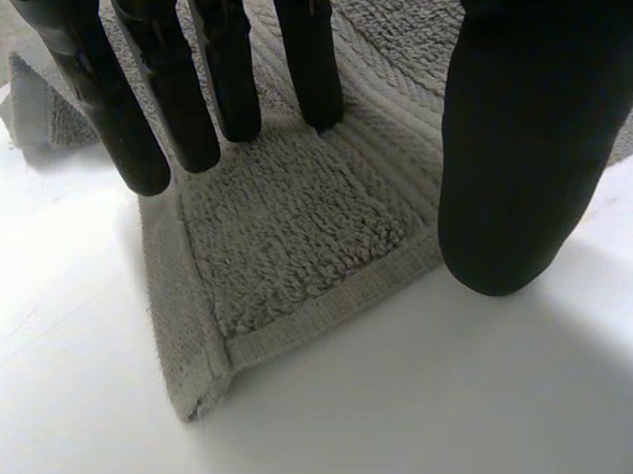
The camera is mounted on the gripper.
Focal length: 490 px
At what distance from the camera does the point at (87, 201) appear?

0.216 m

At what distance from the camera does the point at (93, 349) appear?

0.139 m

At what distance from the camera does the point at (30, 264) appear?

0.199 m

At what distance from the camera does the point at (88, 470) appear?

0.113 m

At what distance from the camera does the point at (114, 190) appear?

0.211 m

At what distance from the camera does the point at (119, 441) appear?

0.116 m

